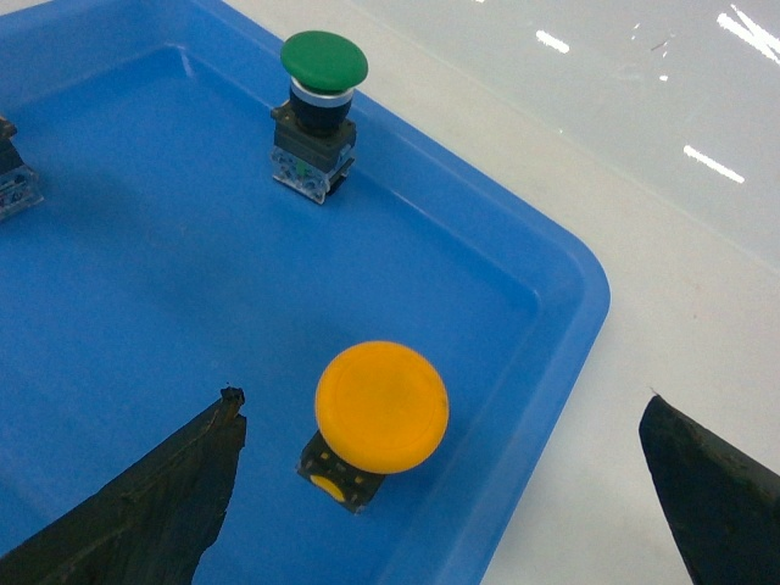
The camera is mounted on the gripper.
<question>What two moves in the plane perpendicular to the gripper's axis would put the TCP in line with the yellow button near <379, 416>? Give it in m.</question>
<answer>0.014 m left; 0.024 m down</answer>
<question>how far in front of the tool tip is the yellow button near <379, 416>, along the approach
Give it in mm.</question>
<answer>25 mm</answer>
